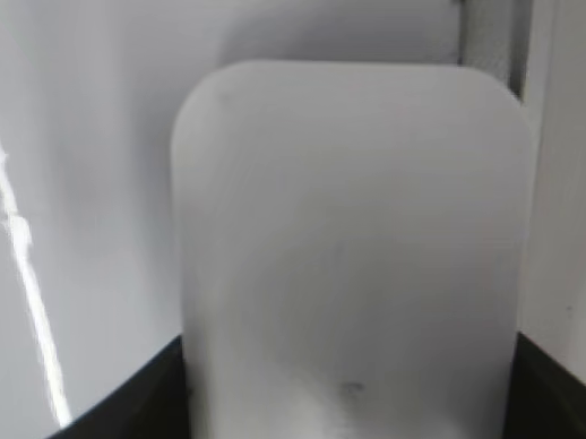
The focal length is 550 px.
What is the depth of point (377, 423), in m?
0.102
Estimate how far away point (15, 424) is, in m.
0.170
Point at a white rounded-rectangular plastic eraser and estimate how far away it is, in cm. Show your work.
Location: (352, 197)
Edge pixels: (183, 302), (516, 302)
Size in pixels = 516 − 183 = 333 px
Physical size ≈ 5.9 cm
Distance from the camera = focal length × physical size ÷ size in pixels = 550 × 5.9 ÷ 333 = 9.7 cm
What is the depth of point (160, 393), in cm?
9.1
